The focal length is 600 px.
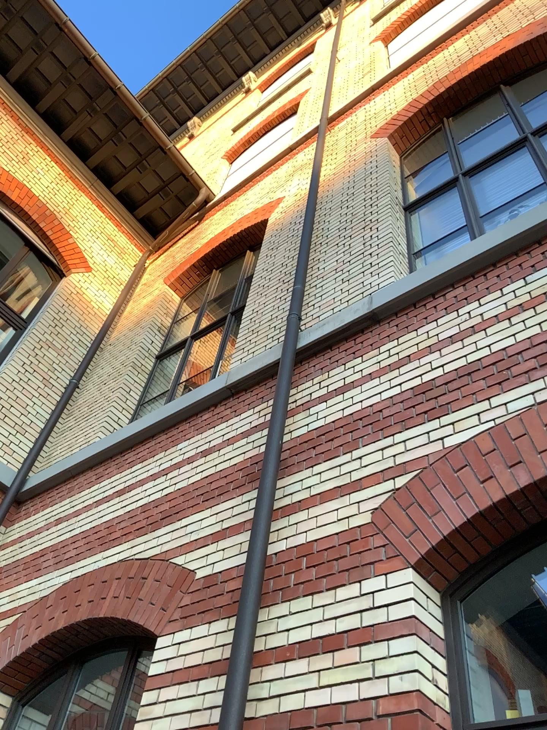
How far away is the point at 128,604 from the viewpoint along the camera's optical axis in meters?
3.70

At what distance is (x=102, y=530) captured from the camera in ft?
14.8

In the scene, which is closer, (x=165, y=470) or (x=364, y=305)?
(x=364, y=305)

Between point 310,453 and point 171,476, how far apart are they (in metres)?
1.37

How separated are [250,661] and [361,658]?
52 cm

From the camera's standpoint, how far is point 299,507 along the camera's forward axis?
3223 mm

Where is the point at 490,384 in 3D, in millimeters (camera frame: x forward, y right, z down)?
(2957, 1063, 131)

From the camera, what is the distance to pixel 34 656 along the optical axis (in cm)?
409

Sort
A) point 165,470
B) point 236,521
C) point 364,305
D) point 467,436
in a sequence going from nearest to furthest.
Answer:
point 467,436 < point 236,521 < point 364,305 < point 165,470

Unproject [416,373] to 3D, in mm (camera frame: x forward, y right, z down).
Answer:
(3395, 805, 87)

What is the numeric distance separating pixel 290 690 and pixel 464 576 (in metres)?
0.88

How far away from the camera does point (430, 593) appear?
250cm

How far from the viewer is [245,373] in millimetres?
4641

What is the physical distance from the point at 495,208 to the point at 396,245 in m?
0.88

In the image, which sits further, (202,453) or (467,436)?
(202,453)

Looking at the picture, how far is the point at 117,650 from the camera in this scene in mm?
4086

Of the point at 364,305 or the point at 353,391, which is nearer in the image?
the point at 353,391

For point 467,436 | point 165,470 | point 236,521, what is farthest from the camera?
point 165,470

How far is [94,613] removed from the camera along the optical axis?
3867 millimetres

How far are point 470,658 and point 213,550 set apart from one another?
145 cm

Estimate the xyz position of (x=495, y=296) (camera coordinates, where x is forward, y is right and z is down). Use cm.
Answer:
(338, 125, -34)

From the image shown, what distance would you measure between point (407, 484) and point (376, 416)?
1.85ft

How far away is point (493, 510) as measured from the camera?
2537mm
